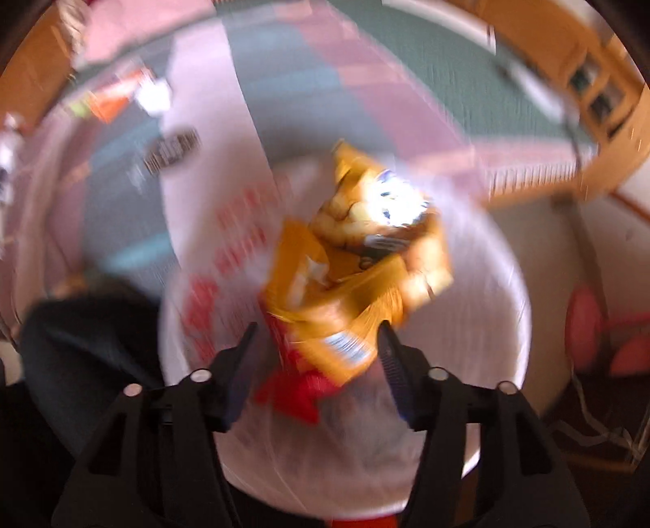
**farther from camera: the surface at [288, 65] or the surface at [436, 201]?**
the surface at [288, 65]

**farther from camera: the surface at [335, 347] or the surface at [266, 65]?**
the surface at [266, 65]

**farther from camera: the surface at [335, 395] or the surface at [193, 153]?**
the surface at [193, 153]

